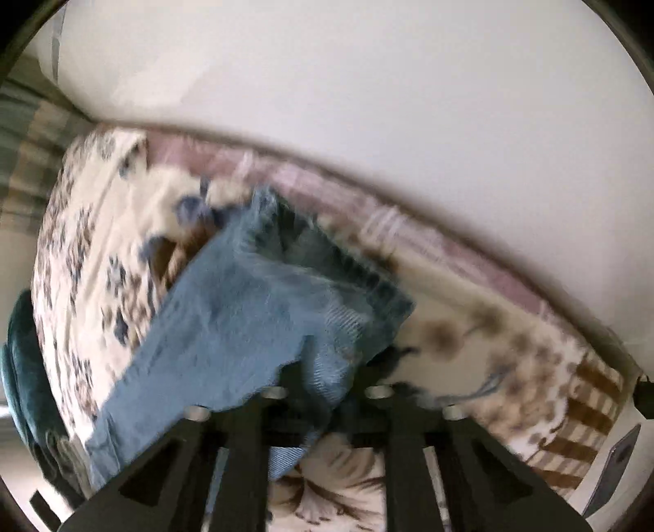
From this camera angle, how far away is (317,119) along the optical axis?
0.239 meters

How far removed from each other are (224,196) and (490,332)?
28.3 centimetres

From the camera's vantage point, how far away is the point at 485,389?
151 mm

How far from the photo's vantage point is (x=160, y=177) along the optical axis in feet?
0.893

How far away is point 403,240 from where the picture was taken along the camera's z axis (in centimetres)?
20.5

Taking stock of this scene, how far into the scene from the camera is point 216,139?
1.043ft

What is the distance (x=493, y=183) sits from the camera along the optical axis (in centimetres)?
18.6

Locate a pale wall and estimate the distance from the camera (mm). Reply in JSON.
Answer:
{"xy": [368, 102], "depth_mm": 204}

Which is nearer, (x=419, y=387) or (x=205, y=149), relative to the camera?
(x=419, y=387)

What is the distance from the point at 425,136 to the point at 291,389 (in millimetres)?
234

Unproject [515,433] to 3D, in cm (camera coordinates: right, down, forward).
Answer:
(15.8, 12.8, 13.3)

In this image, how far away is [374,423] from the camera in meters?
0.070

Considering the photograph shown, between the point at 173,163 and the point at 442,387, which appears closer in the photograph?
the point at 442,387

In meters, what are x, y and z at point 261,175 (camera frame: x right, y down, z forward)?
(-0.069, -0.113, 0.254)

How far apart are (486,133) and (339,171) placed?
16.1 cm

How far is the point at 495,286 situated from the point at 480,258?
1.13 inches

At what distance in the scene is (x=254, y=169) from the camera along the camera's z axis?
25.8 centimetres
